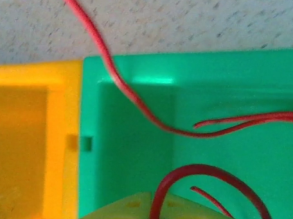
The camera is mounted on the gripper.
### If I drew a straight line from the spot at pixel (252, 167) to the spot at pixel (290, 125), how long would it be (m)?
0.031 meters

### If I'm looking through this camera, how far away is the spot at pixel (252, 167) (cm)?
14.1 centimeters

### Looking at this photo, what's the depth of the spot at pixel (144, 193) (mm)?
87 millimeters

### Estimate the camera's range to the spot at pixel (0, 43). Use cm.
25.9 centimeters

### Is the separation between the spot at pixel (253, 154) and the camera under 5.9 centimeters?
no

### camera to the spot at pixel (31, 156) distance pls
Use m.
0.205 meters

